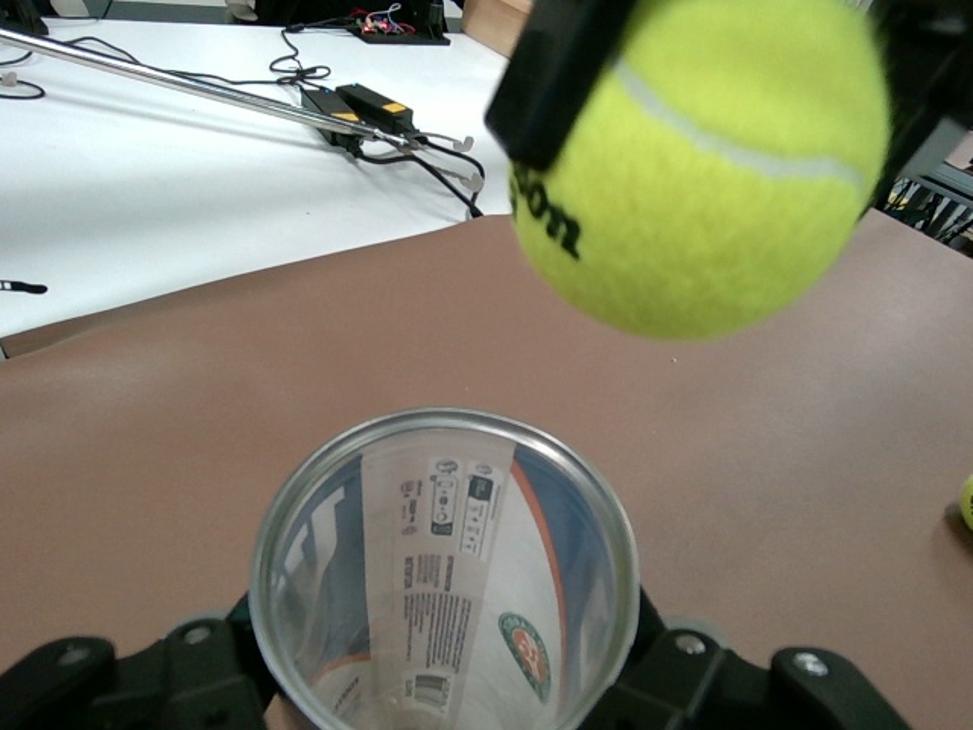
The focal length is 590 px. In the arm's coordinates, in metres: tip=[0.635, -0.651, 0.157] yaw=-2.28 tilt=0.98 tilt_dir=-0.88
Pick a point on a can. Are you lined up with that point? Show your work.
Can: pixel (444, 581)
Where the gripper would land if it went straight down: (438, 637)
Offset right in the image ~ -0.002 m
Offset up in the image ~ 0.007 m
Image right, in the arm's axes = (cos(yaw), sin(yaw)) = (cos(-2.28), sin(-2.28)) = (-0.651, -0.759)
Image up, in the arm's axes = (-sin(yaw), cos(yaw)) = (0.759, -0.651)
Move = offset right * image right + offset up * image up = -0.002 * (-0.651, -0.759) + 0.007 * (0.759, -0.651) = (0.007, -0.003) m
Goal = tip + move = (0.635, -0.651) + (0.007, -0.003) = (0.642, -0.654) m
Distance to move = sqrt(0.007**2 + (-0.003)**2) = 0.008 m
Lined up (within 0.02 m)? 0.008 < 0.02, so yes
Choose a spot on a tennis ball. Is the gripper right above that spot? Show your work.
Tennis ball: pixel (715, 174)
Where the gripper would land if it went straight down: (438, 637)
Offset right in the image ~ 0.023 m
Offset up in the image ~ 0.015 m
Image right, in the arm's axes = (cos(yaw), sin(yaw)) = (cos(-2.28), sin(-2.28)) = (-0.651, -0.759)
Image up, in the arm's axes = (-sin(yaw), cos(yaw)) = (0.759, -0.651)
Move = offset right * image right + offset up * image up = 0.023 * (-0.651, -0.759) + 0.015 * (0.759, -0.651) = (-0.004, -0.027) m
Goal = tip + move = (0.635, -0.651) + (-0.004, -0.027) = (0.631, -0.678) m
Distance to move = sqrt((-0.004)**2 + (-0.027)**2) = 0.027 m
Lined up (within 0.02 m)? 0.027 >= 0.02, so no
